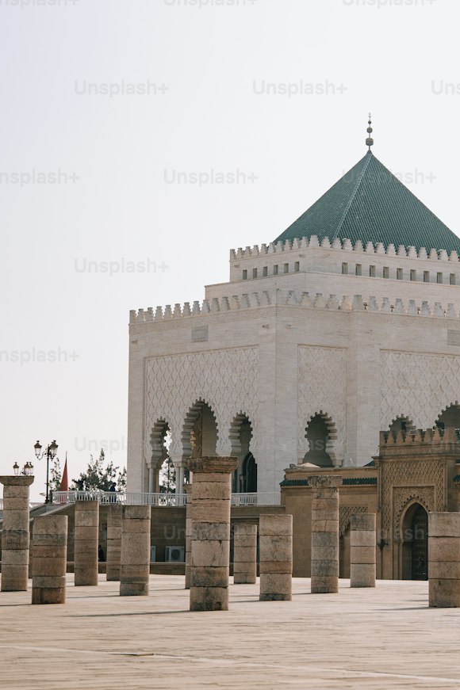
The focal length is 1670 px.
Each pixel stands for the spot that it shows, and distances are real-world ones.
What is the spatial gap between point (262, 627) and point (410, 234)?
99.9 feet

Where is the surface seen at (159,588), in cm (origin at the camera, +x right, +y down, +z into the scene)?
(-86, 297, 2045)

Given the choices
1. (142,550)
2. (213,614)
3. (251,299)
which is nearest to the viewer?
(213,614)

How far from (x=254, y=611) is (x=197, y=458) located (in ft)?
4.72

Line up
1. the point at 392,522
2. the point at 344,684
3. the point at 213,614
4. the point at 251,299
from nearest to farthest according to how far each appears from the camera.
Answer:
the point at 344,684 < the point at 213,614 < the point at 392,522 < the point at 251,299

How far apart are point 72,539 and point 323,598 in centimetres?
1832

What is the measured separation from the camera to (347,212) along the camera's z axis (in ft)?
135

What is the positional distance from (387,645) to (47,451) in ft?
96.5

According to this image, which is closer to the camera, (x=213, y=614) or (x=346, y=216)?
(x=213, y=614)

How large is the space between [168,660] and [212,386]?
31717 mm

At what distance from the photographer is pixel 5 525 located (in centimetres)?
1841

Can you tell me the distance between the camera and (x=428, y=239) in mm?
41726

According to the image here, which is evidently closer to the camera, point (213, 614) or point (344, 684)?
point (344, 684)

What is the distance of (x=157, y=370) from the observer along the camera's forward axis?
137 ft

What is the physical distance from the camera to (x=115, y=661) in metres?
8.12

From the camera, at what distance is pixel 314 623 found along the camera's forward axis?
12.1 metres

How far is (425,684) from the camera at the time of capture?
6.85 meters

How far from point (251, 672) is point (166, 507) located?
28.5 m

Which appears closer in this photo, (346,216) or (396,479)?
(396,479)

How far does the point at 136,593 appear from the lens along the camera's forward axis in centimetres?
1785

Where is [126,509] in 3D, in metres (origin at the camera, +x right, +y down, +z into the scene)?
(-1.07, 1.71, 17.42)

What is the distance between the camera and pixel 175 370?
41.0 meters

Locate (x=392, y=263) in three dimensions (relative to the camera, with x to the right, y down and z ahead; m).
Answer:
(3.97, -1.99, 40.60)
